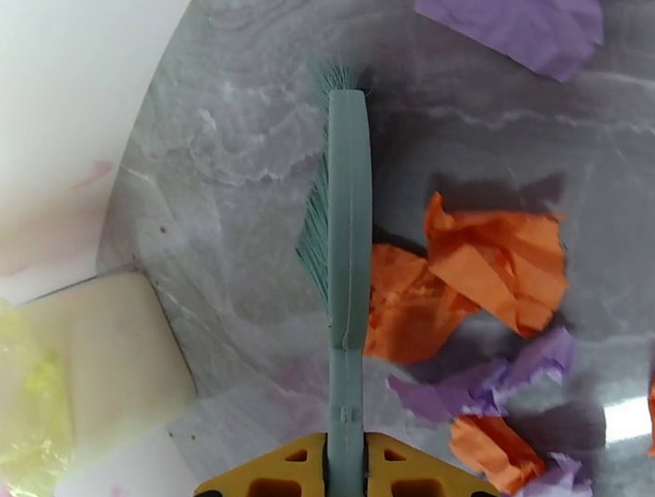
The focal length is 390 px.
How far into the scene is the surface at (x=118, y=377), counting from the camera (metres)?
0.335 metres

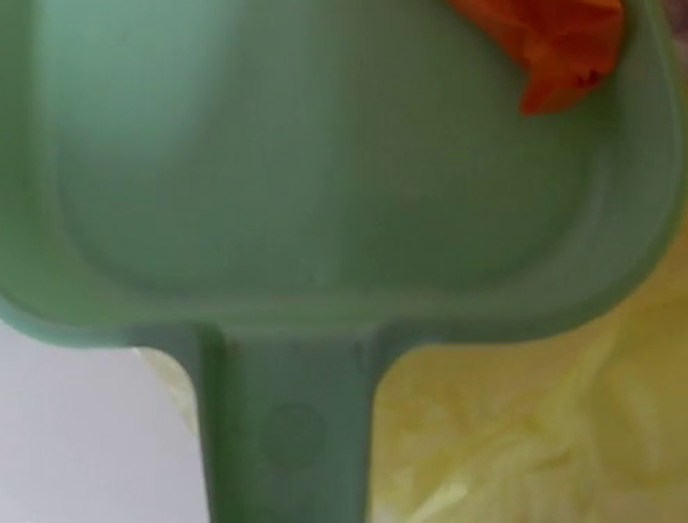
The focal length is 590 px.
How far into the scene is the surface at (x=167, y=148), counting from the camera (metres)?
0.118 metres

